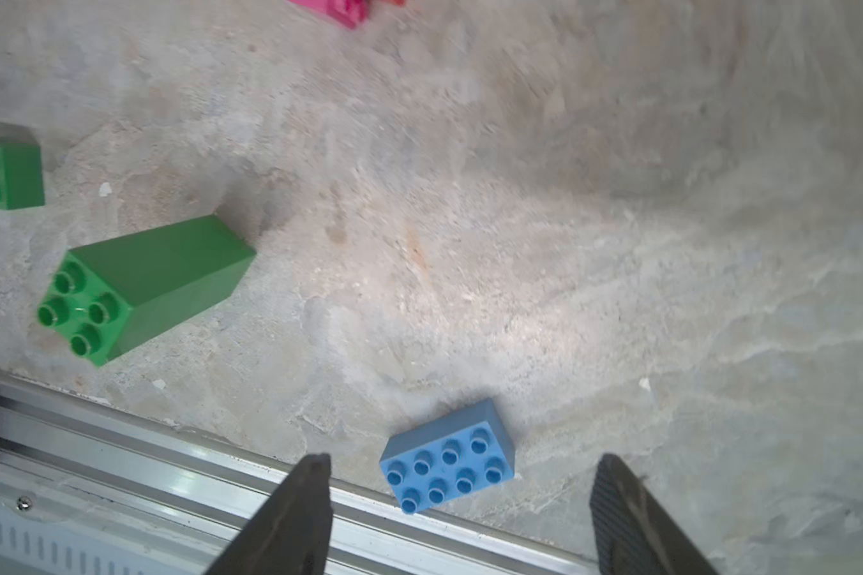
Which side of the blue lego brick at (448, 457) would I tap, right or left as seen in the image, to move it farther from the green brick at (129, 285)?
Left

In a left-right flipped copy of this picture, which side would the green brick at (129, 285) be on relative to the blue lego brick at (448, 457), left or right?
Right

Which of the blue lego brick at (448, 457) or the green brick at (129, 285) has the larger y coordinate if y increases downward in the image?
The blue lego brick

